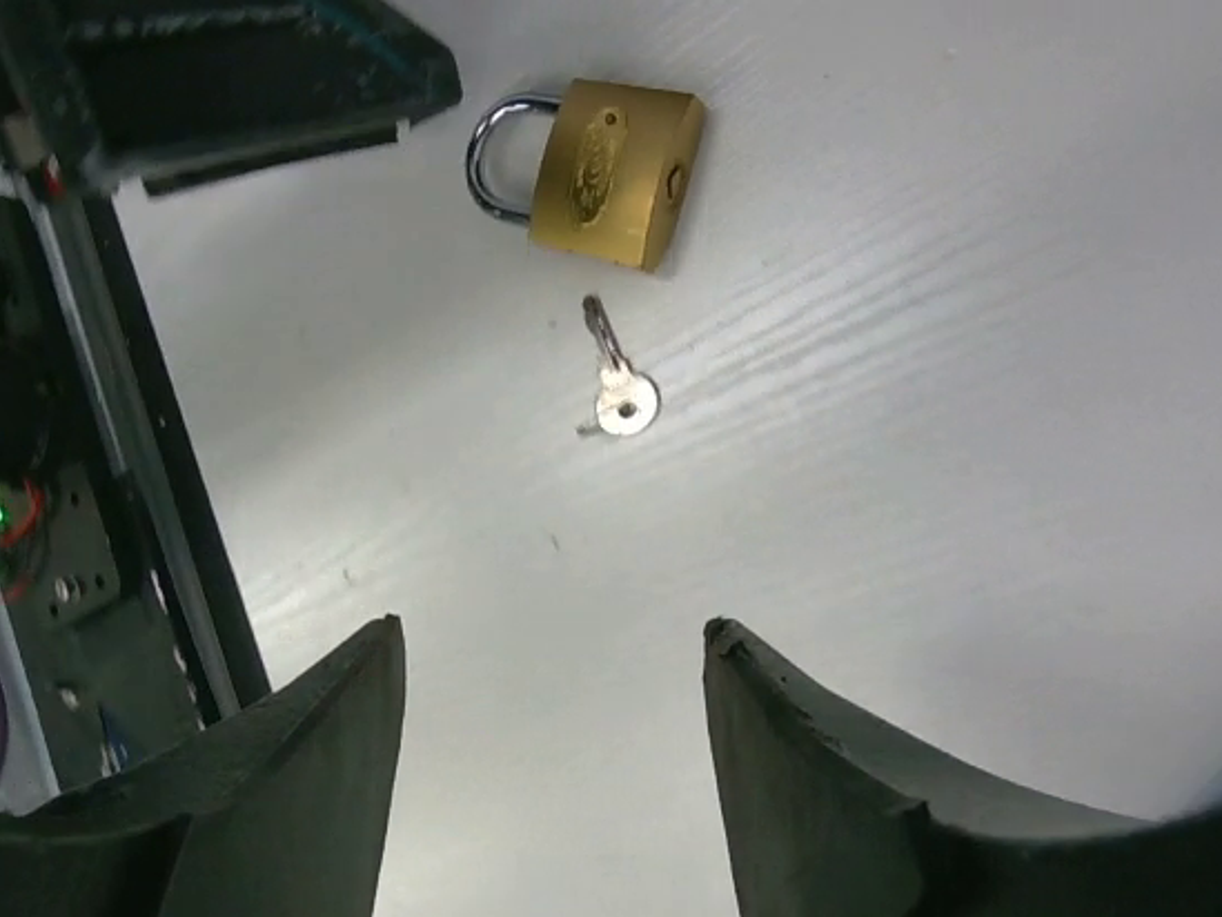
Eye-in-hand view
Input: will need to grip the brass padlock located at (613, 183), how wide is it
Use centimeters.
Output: Just about 4.6 centimeters.
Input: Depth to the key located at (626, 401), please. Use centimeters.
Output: Approximately 26.0 centimeters.
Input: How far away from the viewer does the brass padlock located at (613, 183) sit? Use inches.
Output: 9.4 inches.
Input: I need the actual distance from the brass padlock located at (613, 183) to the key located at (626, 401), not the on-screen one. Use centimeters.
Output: Around 6.1 centimeters, point to point.
